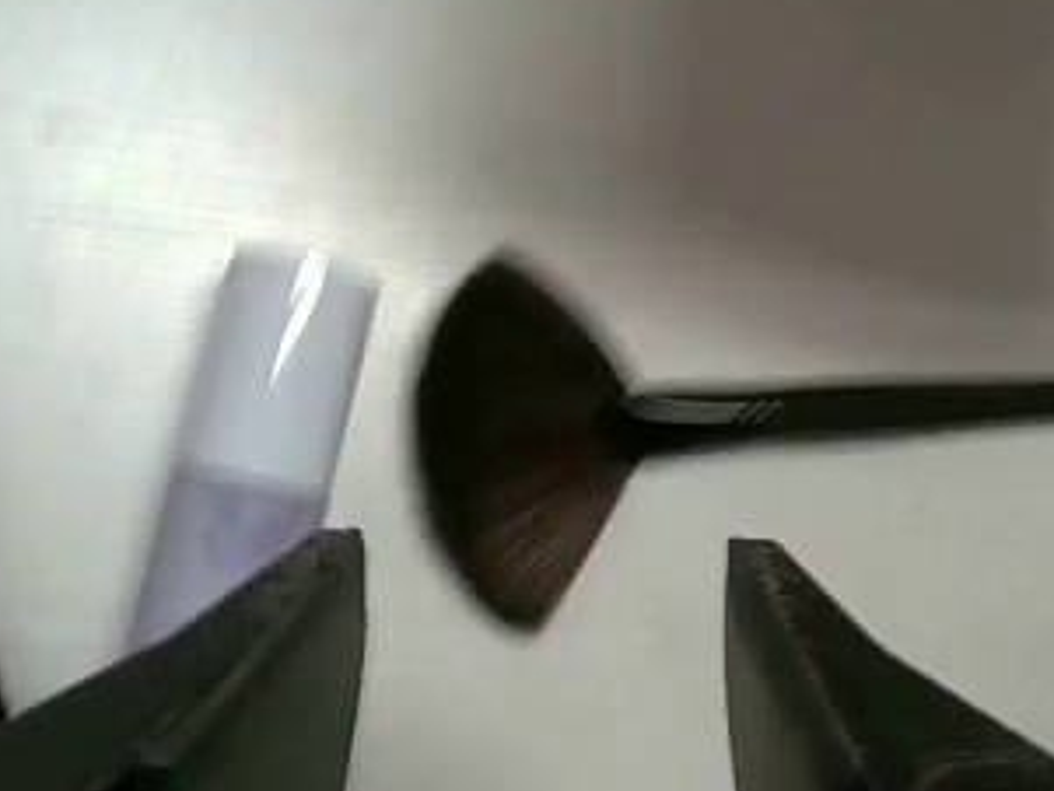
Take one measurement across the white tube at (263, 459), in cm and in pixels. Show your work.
Real span ≈ 3.1 cm
Edge pixels: (173, 438), (330, 476)
Span in pixels = √((330 - 173)² + (476 - 438)²) = 162 px
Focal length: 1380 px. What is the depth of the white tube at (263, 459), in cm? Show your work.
Depth = focal length · real span / span in pixels = 1380 · 3.1 / 162 = 26.4 cm
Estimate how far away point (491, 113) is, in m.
0.31
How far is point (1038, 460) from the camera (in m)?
0.35
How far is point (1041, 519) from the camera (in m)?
0.35
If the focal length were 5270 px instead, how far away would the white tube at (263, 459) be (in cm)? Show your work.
Depth = focal length · real span / span in pixels = 5270 · 3.1 / 162 = 100.8 cm
